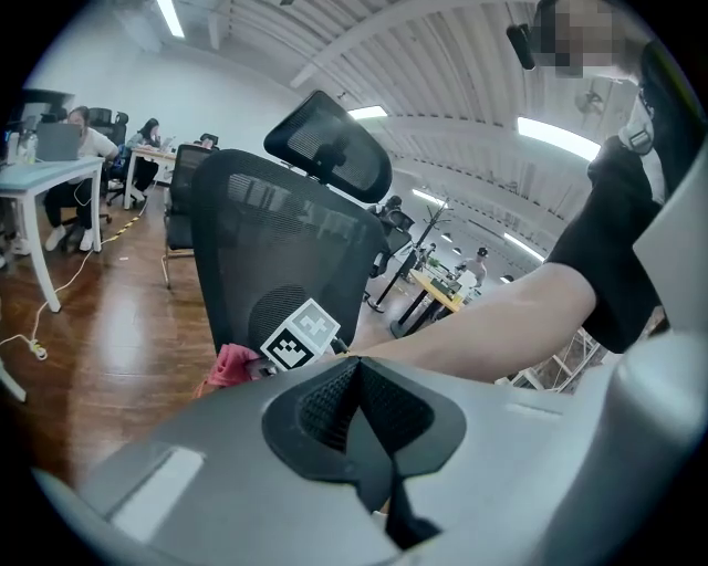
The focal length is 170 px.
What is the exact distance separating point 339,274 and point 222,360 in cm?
33.9

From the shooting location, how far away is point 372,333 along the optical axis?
1.83 m

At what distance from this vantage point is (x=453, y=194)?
3701 millimetres

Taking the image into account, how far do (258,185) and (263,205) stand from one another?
0.119 ft

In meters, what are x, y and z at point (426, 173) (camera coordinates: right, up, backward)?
(1.642, 2.460, -3.310)

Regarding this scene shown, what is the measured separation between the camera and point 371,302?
234.3 centimetres

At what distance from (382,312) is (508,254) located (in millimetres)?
4080

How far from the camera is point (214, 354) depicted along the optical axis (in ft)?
2.62

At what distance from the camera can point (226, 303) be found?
0.25m

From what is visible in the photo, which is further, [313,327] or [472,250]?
[472,250]

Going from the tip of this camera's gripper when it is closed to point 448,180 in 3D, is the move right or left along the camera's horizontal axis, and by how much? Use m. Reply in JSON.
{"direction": "right", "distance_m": 1.970}

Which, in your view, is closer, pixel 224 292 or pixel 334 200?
pixel 224 292

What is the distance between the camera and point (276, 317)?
340mm

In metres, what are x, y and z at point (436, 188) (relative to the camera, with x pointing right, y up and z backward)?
(2.162, 2.426, -3.883)

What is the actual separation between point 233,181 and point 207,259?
129 millimetres

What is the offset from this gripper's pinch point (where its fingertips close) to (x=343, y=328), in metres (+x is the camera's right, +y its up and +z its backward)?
(-0.048, -0.112, -0.427)

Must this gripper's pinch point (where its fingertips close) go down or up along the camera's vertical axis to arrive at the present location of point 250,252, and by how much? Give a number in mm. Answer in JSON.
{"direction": "up", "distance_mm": 101}

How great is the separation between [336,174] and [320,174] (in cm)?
4.4

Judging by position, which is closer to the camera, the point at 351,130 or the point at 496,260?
the point at 351,130

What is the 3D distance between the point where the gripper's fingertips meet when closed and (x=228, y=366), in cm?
26.5

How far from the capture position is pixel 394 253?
77.61 inches

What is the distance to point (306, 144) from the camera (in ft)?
0.90

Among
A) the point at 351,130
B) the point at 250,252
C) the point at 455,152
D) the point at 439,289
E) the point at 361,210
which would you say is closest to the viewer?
the point at 250,252

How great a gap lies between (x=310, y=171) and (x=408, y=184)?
188.08 inches

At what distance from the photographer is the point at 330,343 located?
223 mm

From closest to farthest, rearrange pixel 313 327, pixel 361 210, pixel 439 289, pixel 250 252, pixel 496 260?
pixel 313 327
pixel 250 252
pixel 361 210
pixel 439 289
pixel 496 260

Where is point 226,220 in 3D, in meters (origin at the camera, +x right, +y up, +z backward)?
(-0.205, 0.093, -0.218)
